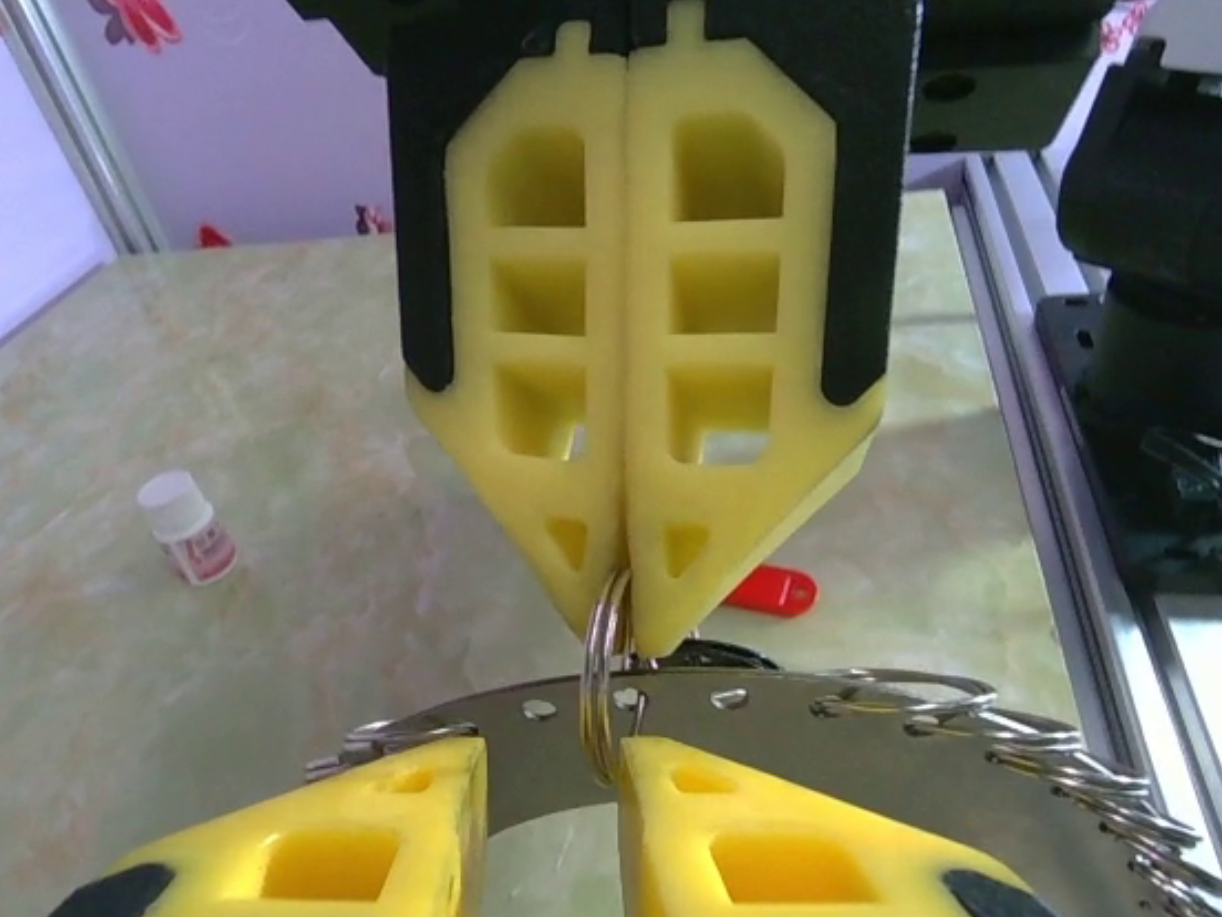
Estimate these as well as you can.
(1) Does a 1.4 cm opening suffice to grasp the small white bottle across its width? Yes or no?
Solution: No
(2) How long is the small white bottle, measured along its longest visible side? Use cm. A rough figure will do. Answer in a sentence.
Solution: The longest visible dimension of the small white bottle is 6 cm.
